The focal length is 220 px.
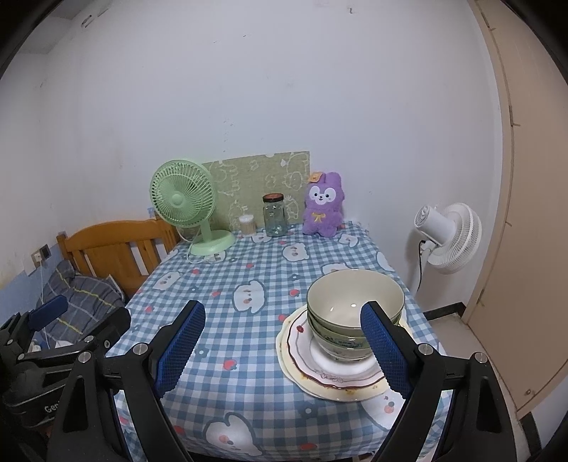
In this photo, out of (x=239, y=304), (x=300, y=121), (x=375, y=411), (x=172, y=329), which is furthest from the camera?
(x=300, y=121)

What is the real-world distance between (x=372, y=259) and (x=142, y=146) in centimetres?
93.5

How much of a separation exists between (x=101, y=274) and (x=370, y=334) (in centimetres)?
135.9

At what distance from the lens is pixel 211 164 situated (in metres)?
0.742

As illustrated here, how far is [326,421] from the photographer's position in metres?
0.218

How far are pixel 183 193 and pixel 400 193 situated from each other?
79.3 cm

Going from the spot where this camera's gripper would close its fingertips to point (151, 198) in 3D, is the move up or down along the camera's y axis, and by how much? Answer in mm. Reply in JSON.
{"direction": "up", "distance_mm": 181}

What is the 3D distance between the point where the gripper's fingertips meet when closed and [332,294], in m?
0.187

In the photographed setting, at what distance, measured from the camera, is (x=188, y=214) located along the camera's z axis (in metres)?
0.599

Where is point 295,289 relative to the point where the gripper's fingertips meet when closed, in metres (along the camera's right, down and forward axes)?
(0.028, 0.067, 0.366)

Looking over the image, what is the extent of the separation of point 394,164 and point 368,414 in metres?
0.819

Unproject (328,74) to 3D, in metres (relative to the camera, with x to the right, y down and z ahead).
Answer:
(0.163, -0.604, 0.592)

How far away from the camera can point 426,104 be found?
1.993 feet

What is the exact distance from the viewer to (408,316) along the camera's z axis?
1.205 feet

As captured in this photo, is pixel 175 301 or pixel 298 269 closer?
pixel 175 301

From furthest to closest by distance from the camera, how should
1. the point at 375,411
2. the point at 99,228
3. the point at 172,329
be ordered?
the point at 99,228
the point at 375,411
the point at 172,329

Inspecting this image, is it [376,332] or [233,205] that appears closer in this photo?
[376,332]

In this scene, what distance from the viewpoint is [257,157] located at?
73.7 centimetres

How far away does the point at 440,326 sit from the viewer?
3.490 ft

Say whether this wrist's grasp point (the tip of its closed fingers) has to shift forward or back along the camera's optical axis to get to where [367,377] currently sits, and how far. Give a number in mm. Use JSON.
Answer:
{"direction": "forward", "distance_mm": 97}

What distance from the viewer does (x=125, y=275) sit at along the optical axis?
0.930 meters

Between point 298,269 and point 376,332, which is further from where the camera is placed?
point 298,269

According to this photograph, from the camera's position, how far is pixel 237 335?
0.385m

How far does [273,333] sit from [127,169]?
0.879m

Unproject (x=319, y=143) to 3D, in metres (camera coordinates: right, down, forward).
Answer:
(0.131, -0.358, 0.712)

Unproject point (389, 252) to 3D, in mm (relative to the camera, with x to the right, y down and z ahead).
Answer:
(484, 35, 903)

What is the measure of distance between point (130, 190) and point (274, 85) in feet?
2.382
